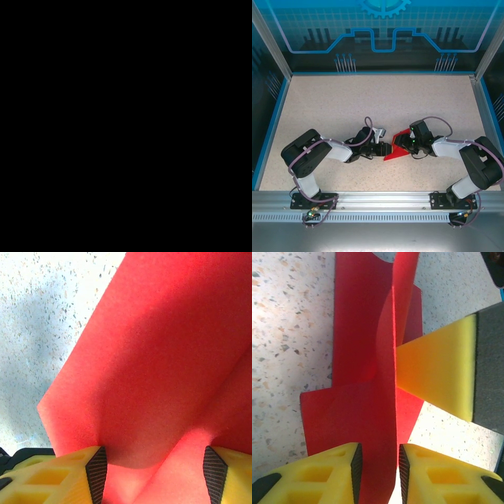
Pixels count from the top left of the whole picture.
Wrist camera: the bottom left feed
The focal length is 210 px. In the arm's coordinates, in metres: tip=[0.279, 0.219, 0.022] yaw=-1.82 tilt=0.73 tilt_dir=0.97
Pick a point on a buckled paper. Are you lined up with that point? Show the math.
Buckled paper: pixel (194, 357)
Going straight down, the gripper lands at: (161, 452)
Offset right in the picture ≈ 0.015 m
Offset up in the picture ≈ 0.045 m
Picture right, in the arm's axes = (cos(yaw), sin(yaw)) = (cos(-1.82), sin(-1.82)) = (-0.247, -0.969)
Picture up, in the arm's axes = (-sin(yaw), cos(yaw)) = (0.969, -0.247)
Move = offset right * picture right + offset up * picture up = 0.015 * (-0.247, -0.969) + 0.045 * (0.969, -0.247) = (0.040, -0.026) m
Goal = tip + move = (0.279, 0.219) + (0.040, -0.026) = (0.319, 0.193) m
Distance to move = sqrt(0.040^2 + (-0.026)^2) = 0.048 m
Lined up (within 0.02 m)? 0.048 >= 0.02, so no
